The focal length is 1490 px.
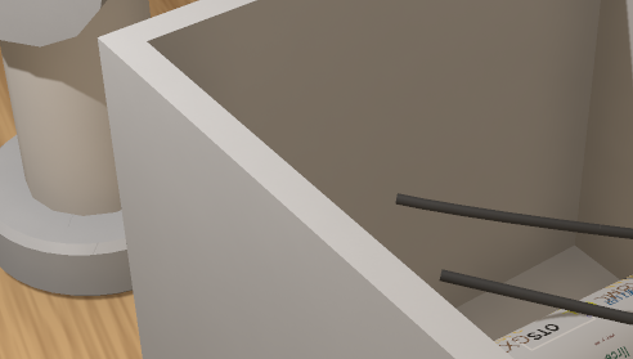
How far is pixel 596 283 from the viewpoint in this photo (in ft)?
2.48

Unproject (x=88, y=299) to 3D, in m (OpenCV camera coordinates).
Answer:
(-0.116, 0.061, 0.763)

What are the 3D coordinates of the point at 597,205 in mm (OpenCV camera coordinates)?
(142, 13, 748)

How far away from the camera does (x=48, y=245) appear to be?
0.74m

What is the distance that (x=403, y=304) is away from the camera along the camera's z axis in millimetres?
428

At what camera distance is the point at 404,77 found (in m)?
0.63

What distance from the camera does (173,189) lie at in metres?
0.54

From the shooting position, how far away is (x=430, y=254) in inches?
27.87

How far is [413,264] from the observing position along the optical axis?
70.4 centimetres

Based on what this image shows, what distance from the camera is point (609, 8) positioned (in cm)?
68.4

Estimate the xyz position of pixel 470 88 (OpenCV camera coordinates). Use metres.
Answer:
(0.069, -0.041, 0.663)

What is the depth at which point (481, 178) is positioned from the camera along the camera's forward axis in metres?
0.70
